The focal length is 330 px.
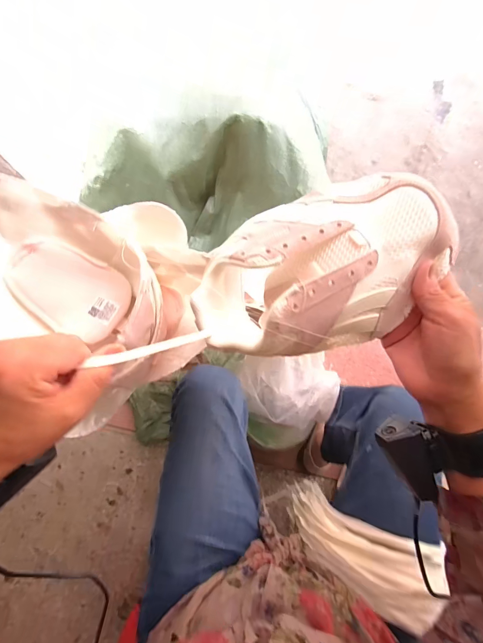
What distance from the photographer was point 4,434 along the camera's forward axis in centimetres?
19.1

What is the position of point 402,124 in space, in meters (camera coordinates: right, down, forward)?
(0.593, -0.724, 1.195)

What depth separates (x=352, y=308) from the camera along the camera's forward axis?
260 millimetres

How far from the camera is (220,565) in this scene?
1.330ft

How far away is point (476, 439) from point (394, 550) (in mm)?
249

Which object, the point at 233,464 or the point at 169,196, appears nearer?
the point at 233,464

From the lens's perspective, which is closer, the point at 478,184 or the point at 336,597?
the point at 336,597

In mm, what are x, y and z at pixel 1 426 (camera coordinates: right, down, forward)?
(-139, 61, 188)

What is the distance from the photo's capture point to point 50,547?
817 millimetres

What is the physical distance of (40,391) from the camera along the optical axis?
195 mm

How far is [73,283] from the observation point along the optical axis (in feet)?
1.12

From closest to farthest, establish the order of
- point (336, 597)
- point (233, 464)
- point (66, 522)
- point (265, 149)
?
point (336, 597) → point (233, 464) → point (265, 149) → point (66, 522)

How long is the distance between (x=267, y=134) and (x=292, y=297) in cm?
62.5

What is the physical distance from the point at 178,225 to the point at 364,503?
459 mm

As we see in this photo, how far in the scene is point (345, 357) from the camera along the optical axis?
931 millimetres

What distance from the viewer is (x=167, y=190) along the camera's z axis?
0.80 meters

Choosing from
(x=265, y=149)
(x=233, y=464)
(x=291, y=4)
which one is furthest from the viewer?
(x=291, y=4)

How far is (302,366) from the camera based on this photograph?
23.58 inches

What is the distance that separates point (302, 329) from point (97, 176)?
758 mm

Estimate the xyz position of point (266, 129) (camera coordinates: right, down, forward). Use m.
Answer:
(0.056, -0.430, 0.726)

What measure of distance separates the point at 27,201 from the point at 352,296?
0.985ft

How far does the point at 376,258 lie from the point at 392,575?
39.0 cm

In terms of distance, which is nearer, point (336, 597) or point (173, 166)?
point (336, 597)
